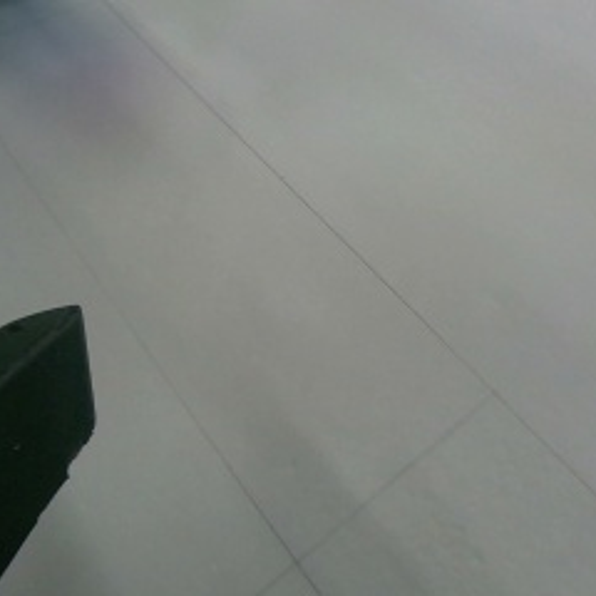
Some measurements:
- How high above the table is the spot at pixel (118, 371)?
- 0.0 in
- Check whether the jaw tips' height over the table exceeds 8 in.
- no
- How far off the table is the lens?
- 7.4 in
